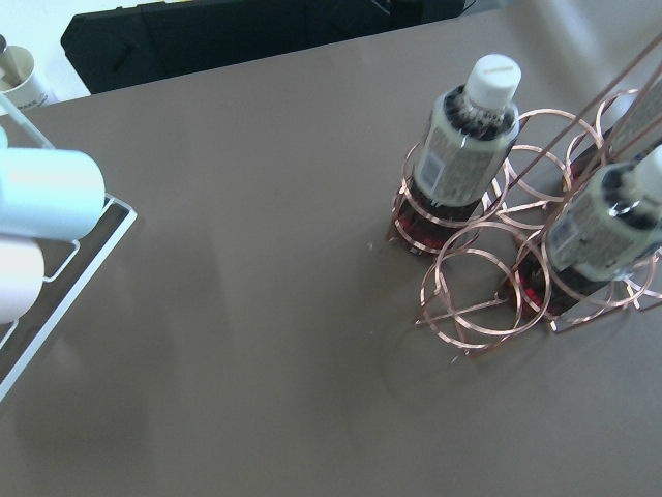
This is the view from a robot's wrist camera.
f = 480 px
The distance between the camera and the surface at 364,343 comes out to 17 inches.
The surface at 241,333 and the surface at 113,245 sit about 6 inches from each other.
The surface at 493,371 and the surface at 337,68 sit about 15 inches from each other.
Measured from the camera, the closer of the surface at 113,245 and the surface at 337,68 is the surface at 113,245.
The distance from the camera to the surface at 413,353 is 17 inches.
The surface at 257,204 lies at roughly 19 inches from the camera.
